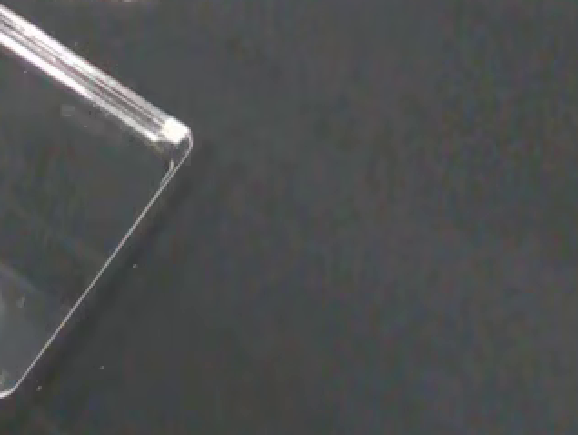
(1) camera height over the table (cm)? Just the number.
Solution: 30.4
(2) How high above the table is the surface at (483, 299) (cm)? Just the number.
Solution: 0.0
